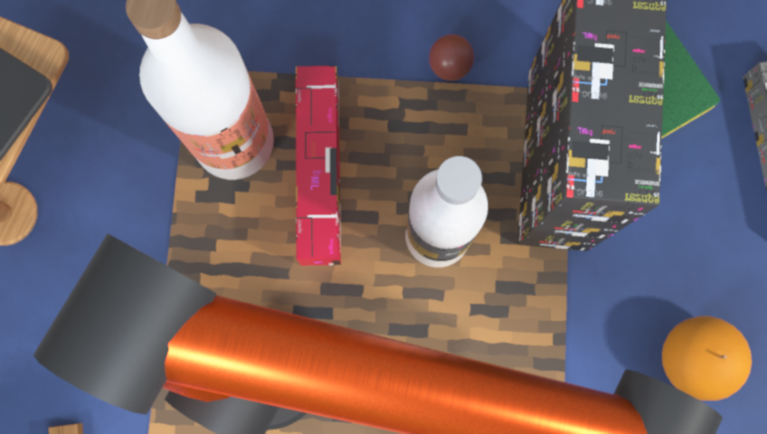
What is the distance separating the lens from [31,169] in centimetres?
82.2

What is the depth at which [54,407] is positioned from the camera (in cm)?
78.1

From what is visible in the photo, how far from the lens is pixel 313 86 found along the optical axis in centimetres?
78.6

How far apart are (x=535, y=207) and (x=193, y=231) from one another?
1.041ft

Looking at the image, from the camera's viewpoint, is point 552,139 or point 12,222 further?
point 12,222

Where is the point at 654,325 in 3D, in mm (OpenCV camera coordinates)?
(248, 100, 795)

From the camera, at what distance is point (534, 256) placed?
0.805m

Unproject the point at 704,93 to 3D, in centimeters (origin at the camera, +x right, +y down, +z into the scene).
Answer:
(29.9, -11.5, 81.1)

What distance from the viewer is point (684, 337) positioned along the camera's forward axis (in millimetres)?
739

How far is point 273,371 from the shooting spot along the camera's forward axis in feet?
1.659

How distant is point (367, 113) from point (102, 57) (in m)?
0.264

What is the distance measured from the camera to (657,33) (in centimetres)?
61.7

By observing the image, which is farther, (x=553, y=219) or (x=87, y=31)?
(x=87, y=31)

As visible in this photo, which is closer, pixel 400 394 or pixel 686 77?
pixel 400 394

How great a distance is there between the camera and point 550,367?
786mm

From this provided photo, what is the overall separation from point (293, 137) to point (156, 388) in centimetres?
37.6

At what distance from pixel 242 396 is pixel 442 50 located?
408mm

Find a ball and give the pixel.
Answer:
(451,57)
